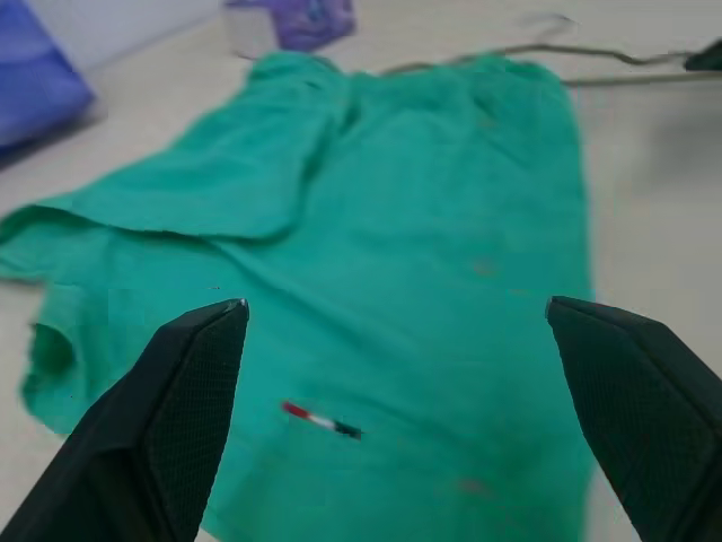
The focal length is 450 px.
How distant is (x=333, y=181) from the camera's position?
0.28 meters

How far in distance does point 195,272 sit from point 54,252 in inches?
3.85

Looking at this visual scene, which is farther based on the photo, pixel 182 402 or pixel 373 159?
pixel 373 159

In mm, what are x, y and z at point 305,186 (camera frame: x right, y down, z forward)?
(-33, -53, 274)

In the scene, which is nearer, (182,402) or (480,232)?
(182,402)

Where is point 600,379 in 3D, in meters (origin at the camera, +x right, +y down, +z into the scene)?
(0.045, 0.020, 0.083)

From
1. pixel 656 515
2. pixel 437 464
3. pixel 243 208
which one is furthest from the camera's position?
pixel 243 208

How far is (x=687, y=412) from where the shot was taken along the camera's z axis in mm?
61

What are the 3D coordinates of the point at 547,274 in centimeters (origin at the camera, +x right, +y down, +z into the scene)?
(8.3, 0.1, 19.6)

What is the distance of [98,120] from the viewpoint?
0.45m

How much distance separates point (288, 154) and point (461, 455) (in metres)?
0.22

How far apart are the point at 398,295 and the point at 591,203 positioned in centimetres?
11.1

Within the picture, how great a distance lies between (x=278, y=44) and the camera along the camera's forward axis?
476 mm

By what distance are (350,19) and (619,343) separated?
0.55 metres

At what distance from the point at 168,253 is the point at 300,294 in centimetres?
9.2

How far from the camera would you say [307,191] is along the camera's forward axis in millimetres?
273

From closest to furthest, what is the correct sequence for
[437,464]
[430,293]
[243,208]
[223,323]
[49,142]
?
[223,323] → [437,464] → [430,293] → [243,208] → [49,142]

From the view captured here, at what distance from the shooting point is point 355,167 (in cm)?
27.6

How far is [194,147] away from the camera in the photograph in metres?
0.33

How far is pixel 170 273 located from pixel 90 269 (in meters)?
0.05

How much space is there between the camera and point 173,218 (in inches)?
10.25

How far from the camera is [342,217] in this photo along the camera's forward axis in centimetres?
25.1
